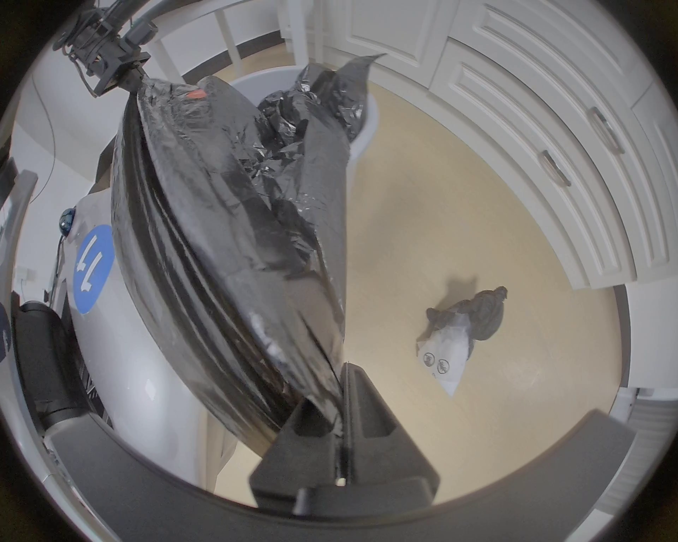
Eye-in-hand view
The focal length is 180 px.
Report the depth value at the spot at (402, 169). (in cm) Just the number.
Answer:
39.4
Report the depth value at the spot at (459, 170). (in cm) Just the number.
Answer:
39.9
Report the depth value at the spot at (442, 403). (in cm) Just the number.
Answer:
30.4
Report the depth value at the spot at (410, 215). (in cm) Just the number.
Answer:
37.3
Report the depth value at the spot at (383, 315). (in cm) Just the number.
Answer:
33.6
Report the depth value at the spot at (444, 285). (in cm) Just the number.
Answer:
34.6
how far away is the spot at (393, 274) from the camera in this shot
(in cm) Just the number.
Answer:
35.0
